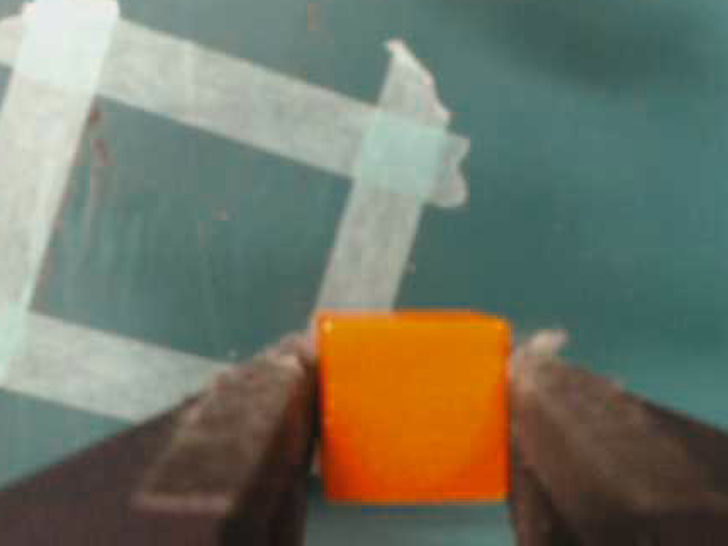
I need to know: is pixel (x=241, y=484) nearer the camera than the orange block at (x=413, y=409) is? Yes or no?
yes
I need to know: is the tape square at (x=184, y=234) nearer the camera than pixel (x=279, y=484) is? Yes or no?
no
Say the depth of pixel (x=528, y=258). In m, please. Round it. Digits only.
0.18
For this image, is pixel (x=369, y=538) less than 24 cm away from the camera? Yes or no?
yes
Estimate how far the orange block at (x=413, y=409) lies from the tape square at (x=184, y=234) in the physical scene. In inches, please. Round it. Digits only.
2
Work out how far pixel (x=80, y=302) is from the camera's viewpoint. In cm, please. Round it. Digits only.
16
